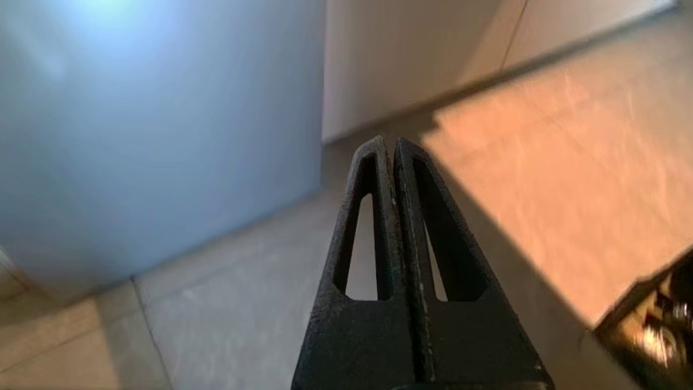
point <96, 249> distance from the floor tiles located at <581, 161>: 1144mm
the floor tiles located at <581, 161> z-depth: 1248mm
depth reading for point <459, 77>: 1226mm
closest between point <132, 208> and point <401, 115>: point <132, 208>
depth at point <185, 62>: 697mm
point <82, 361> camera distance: 929mm
